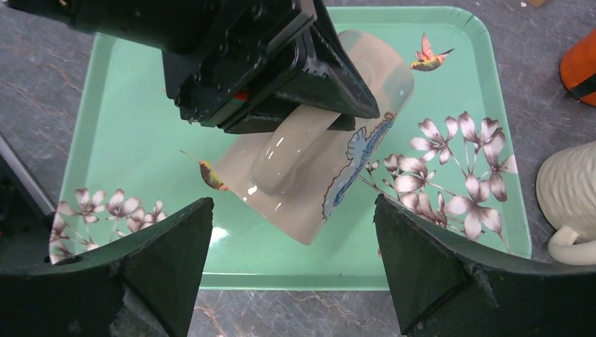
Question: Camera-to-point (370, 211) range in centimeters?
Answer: 29.9

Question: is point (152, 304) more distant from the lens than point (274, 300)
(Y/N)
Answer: N.

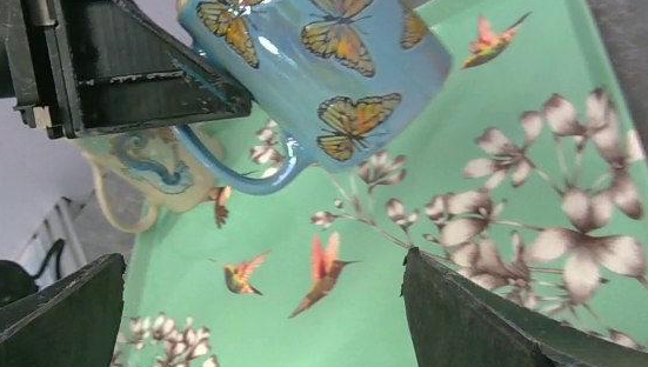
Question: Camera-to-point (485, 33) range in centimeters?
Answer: 40.4

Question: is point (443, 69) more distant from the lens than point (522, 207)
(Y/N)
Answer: N.

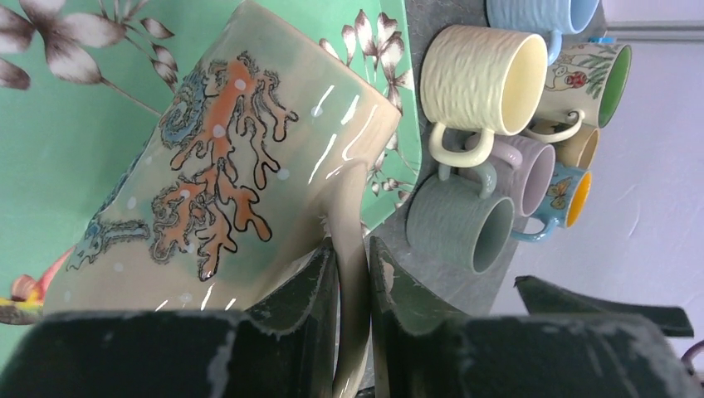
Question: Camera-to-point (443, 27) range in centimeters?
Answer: 35.2

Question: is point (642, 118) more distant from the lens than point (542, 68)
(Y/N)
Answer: Y.

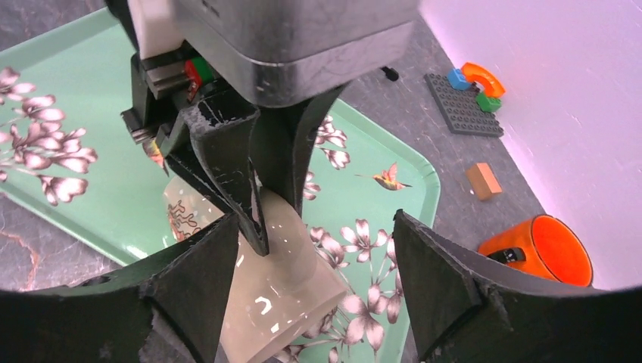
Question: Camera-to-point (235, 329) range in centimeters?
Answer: 18.9

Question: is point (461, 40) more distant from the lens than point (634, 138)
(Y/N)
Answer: Y.

